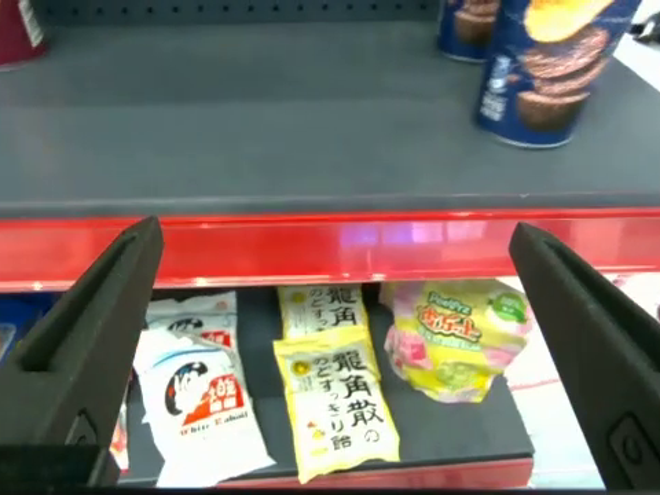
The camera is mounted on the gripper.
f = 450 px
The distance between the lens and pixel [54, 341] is 8.2 cm.
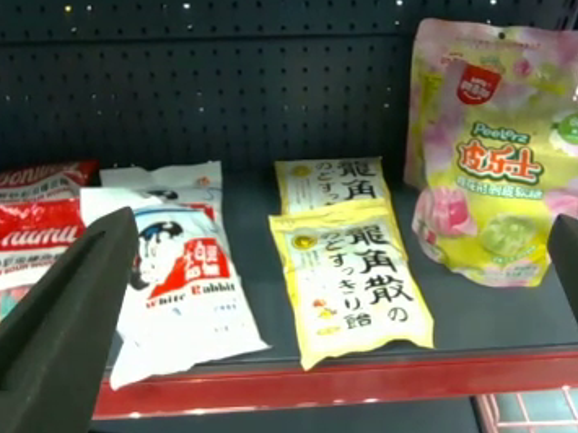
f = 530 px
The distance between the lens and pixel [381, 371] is 45.3 cm.
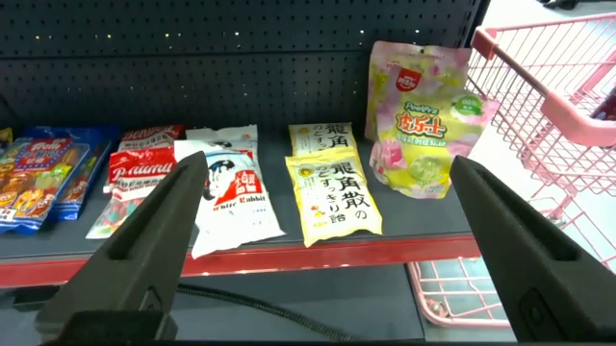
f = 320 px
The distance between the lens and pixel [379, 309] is 75.7 cm.
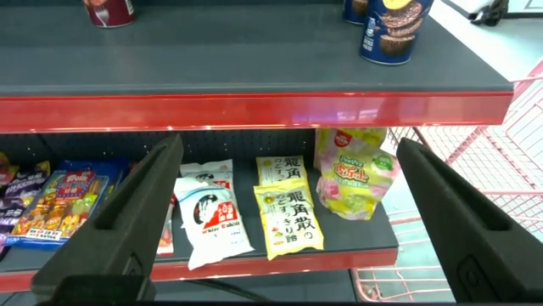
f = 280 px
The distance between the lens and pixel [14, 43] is 39.1 cm.
